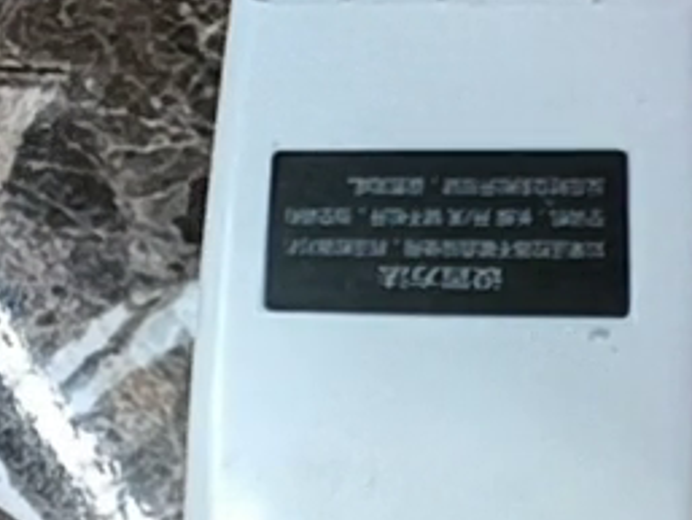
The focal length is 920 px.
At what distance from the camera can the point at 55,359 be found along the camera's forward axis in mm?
116

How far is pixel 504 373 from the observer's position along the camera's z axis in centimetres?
9.0

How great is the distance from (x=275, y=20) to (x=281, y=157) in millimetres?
16

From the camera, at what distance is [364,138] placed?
97mm

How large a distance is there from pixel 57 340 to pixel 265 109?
0.140 feet

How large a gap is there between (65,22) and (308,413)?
6.9 centimetres

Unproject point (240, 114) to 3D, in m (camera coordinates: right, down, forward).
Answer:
(-0.012, -0.016, 0.101)

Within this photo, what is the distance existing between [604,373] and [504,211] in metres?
0.019

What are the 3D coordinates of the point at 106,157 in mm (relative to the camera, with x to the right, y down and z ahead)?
(-32, -13, 120)

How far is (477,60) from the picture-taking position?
0.097 metres

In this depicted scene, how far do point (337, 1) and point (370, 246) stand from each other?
28 mm

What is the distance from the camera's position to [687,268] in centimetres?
8.9

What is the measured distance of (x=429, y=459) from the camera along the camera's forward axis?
90mm

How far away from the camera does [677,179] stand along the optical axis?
9.1 cm

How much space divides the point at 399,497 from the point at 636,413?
0.081 feet

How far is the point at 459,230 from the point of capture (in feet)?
0.308

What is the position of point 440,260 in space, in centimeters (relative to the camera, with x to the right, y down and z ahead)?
(1.0, 0.0, 9.4)

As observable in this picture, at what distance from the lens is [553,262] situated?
3.60 inches
